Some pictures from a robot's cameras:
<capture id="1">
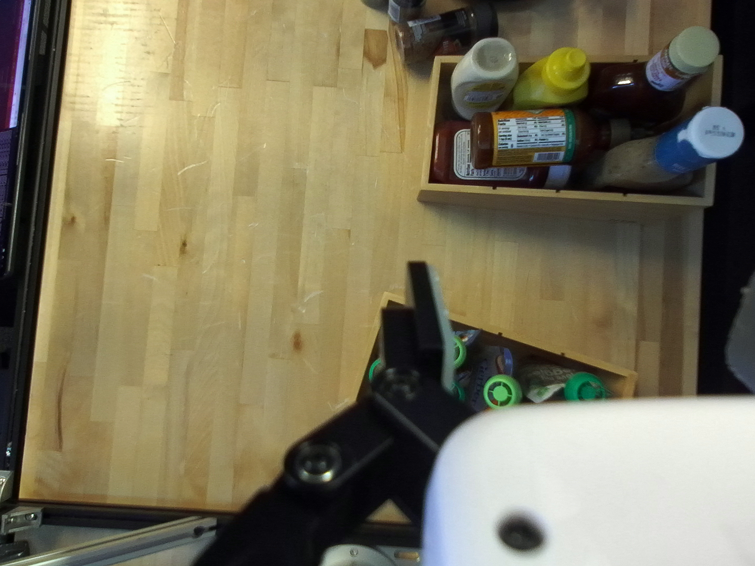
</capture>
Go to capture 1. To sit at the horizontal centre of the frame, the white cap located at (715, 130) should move left.
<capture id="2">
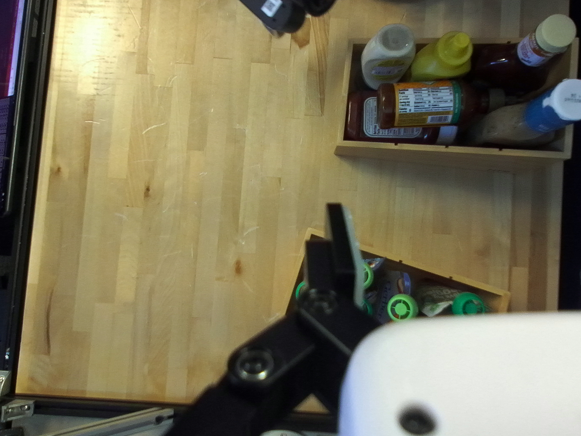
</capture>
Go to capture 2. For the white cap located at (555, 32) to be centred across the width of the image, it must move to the left.
